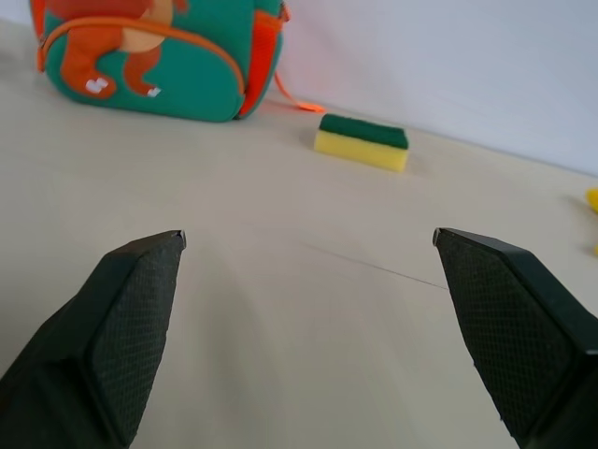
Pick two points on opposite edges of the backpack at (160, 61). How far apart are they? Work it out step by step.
Real size ≈ 24.5 cm
Edge pixels: (36, 61), (277, 61)
Apparent size = 277 - 36 = 241 px
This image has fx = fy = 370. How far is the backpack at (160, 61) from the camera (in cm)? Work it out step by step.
Distance = focal length · real size / apparent size = 370 · 24.5 / 241 = 37.6 cm
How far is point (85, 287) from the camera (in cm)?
6.6
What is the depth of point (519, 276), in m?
0.070
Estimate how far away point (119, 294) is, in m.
0.065
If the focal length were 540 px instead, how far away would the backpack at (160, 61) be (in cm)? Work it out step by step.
Distance = focal length · real size / apparent size = 540 · 24.5 / 241 = 54.9 cm
